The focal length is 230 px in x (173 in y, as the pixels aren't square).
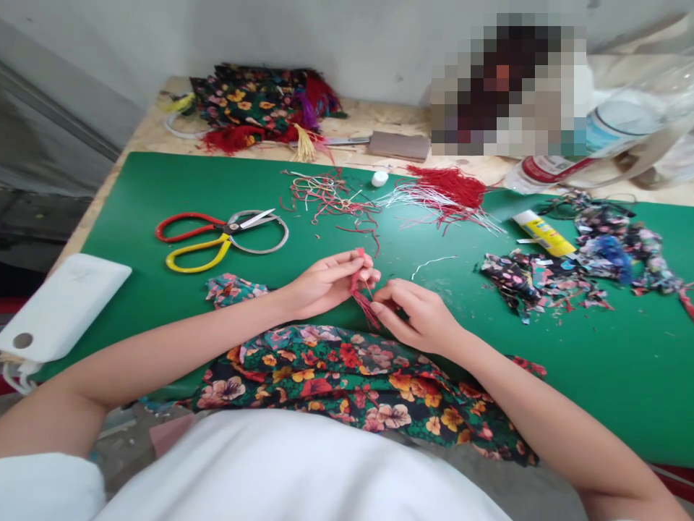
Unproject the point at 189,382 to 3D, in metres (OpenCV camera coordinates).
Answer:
(-0.181, 0.186, 0.252)

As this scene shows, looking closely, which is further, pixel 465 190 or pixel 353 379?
pixel 465 190

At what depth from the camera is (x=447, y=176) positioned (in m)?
0.352

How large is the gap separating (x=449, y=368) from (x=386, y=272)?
0.549 ft

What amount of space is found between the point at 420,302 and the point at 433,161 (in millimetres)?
304

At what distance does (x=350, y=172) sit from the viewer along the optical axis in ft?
1.137

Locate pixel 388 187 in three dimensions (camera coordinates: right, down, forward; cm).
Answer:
(6.0, -14.5, 34.8)

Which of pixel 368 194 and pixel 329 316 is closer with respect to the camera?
pixel 329 316

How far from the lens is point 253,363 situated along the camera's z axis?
0.244 metres

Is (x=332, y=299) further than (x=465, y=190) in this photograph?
No

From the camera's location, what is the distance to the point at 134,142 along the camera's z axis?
1.086ft

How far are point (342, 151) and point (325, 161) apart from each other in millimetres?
38

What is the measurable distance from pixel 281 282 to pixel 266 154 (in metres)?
0.264

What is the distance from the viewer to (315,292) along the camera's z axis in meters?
0.240

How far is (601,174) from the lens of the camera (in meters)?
0.397

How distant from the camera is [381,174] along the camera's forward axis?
32.9 centimetres

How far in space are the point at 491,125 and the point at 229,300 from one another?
515 mm

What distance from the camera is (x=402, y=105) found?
401 millimetres

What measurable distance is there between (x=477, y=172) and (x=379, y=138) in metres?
0.168

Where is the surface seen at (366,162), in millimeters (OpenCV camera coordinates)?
(30, -203, 362)

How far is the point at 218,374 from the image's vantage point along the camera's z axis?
9.99 inches
